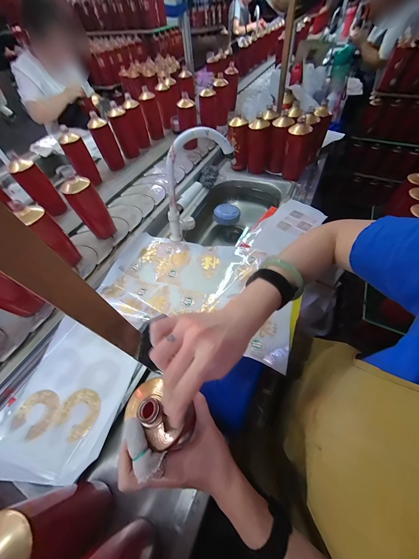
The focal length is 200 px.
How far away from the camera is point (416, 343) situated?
0.637 ft

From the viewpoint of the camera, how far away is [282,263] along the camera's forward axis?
0.971 feet

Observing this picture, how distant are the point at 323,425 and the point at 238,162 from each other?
94.1 centimetres

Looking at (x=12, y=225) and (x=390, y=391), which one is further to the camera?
(x=390, y=391)

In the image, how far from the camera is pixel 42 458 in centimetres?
35.8

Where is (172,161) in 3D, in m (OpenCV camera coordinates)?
(-0.092, -0.296, 0.508)

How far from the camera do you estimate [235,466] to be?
0.268m

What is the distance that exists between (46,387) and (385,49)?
120.84 inches

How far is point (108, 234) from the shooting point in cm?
66.2

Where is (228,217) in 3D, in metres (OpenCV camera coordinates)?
(0.073, -0.238, 0.782)

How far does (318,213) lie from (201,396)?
66.8 centimetres

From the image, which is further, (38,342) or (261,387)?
(38,342)

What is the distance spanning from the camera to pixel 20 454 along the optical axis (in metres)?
0.362

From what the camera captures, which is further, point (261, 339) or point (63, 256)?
point (63, 256)

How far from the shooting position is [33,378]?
1.464 ft

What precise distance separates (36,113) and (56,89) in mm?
185

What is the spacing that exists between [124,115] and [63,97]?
0.709 m

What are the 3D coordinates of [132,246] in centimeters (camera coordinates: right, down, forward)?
(-24.1, -10.4, 63.9)

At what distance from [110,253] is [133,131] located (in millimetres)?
686

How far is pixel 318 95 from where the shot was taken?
123.0 cm

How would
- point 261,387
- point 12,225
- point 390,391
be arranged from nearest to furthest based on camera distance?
point 12,225 → point 390,391 → point 261,387

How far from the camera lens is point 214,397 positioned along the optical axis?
339mm

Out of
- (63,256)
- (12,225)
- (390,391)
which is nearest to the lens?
(12,225)
